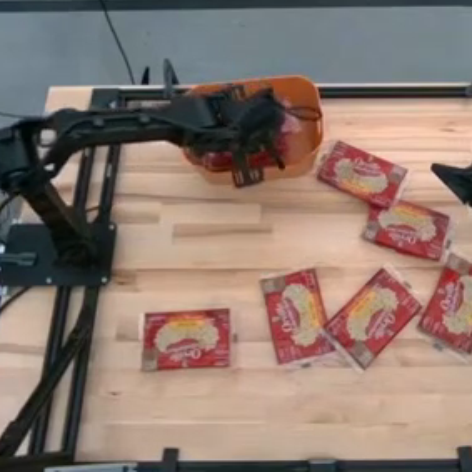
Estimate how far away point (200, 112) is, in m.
0.78
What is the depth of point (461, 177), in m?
0.86
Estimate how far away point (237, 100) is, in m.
0.95
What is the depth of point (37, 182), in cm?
69.6
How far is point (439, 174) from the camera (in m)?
0.87
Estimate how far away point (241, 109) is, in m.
0.82
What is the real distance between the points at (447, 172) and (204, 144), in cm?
39.1
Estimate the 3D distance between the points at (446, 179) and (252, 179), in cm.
33.5
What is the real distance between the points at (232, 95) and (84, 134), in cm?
31.6
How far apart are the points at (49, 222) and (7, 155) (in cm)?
19.0
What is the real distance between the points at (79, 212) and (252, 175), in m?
0.30
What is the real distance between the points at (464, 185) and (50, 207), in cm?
64.6
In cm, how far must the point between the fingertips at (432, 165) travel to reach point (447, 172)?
2.8
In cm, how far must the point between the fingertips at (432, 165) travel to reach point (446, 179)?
3.2
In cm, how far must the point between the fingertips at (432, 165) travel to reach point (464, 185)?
6.0
